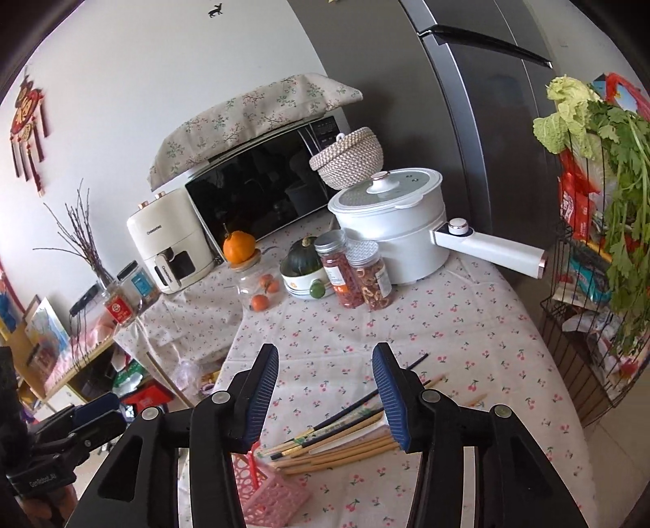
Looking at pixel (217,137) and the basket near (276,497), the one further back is pixel (217,137).
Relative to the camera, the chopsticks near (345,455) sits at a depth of 26 centimeters.
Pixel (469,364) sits 30 centimeters from the camera.
